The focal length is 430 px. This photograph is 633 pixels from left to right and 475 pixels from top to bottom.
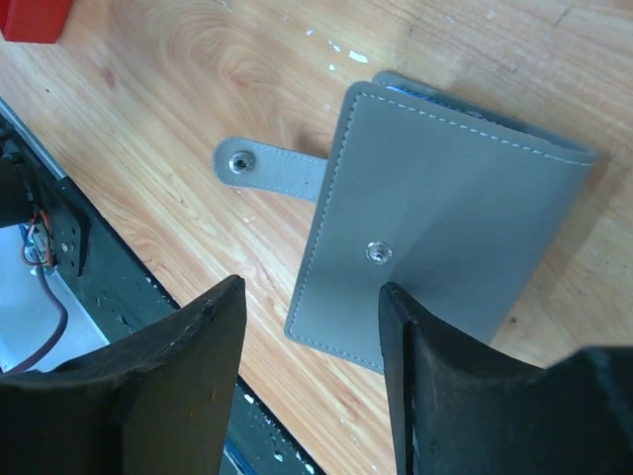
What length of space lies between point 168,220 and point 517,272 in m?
0.225

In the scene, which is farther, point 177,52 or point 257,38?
point 177,52

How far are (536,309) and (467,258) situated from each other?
0.037 meters

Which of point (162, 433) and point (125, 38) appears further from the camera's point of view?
point (125, 38)

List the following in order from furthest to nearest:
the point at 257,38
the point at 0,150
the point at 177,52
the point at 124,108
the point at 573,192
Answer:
the point at 0,150 → the point at 124,108 → the point at 177,52 → the point at 257,38 → the point at 573,192

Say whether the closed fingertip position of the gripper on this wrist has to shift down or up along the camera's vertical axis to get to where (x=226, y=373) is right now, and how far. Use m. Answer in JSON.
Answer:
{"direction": "down", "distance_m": 0.021}

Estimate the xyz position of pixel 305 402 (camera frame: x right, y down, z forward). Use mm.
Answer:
(-6, 96, 248)

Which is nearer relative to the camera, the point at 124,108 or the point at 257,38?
the point at 257,38

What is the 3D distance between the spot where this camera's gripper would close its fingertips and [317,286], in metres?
0.007

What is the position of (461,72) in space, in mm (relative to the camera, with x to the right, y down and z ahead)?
(49, -56, 142)

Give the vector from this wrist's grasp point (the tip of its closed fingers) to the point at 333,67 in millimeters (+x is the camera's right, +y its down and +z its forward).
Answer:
(9, -87, 23)

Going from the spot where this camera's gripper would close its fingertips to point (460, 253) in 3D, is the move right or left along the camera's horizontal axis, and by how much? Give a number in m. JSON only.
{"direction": "right", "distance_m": 0.048}

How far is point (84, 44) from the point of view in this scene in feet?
0.959

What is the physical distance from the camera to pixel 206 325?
102mm

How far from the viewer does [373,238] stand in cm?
14.1

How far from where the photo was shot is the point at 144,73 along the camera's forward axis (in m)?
0.257

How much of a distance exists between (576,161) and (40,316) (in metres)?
0.608

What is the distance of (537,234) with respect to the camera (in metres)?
0.125

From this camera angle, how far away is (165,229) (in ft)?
0.958

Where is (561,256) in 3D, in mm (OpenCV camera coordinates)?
(81, 6, 138)

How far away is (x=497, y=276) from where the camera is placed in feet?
0.440

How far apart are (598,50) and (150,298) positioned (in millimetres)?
319

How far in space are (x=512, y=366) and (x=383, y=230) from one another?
0.071 meters

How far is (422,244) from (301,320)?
58 millimetres

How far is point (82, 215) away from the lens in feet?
1.207

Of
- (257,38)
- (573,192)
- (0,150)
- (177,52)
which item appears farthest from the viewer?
(0,150)

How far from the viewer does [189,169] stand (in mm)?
256
